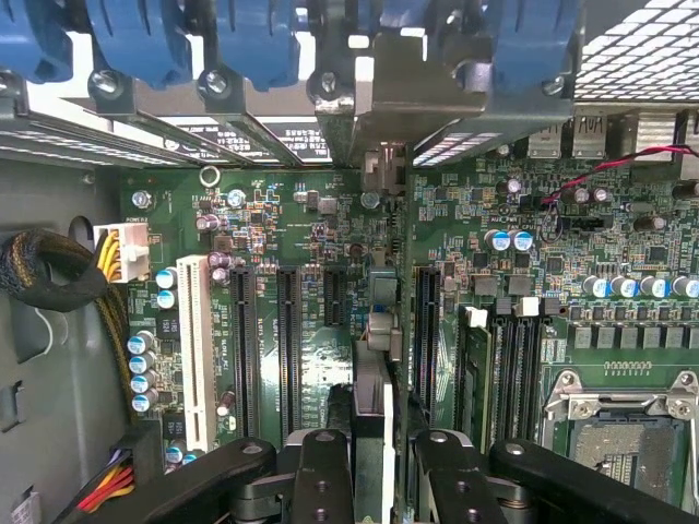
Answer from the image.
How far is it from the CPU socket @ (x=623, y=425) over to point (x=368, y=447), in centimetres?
15.2
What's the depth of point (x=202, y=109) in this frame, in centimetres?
8.2
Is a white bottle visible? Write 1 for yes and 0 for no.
0
